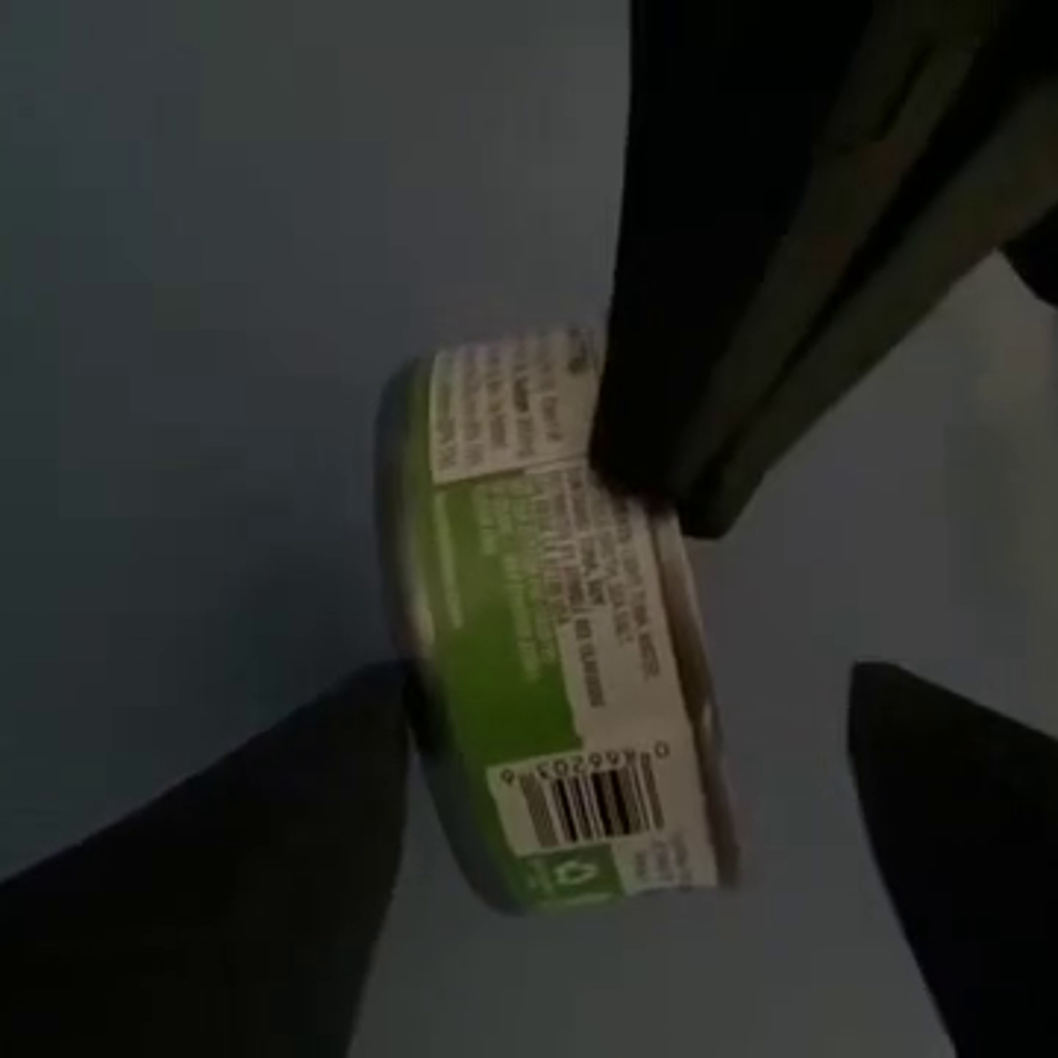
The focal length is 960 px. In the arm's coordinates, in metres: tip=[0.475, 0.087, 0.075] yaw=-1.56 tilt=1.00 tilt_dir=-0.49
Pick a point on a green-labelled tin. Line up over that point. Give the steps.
Green-labelled tin: at (545, 612)
Going straight down, the gripper lands at: (630, 696)
Gap right in the picture ≈ -0.015 m
Gap up in the picture ≈ 0.004 m
Picture right, in the arm's axes = (cos(yaw), sin(yaw)) = (cos(-1.56), sin(-1.56)) = (0.011, -1.000)
Picture up, in the arm's axes = (-sin(yaw), cos(yaw)) = (1.000, 0.011)
Move = gap right · picture right + gap up · picture up = -0.015 · (0.011, -1.000) + 0.004 · (1.000, 0.011) = (0.004, 0.015) m
New position = tip + move = (0.475, 0.087) + (0.004, 0.015) = (0.479, 0.102) m
Length of the move = √(0.004² + 0.015²) = 0.016 m
Lined up before the move (within 0.02 m)? 0.016 < 0.02, so yes
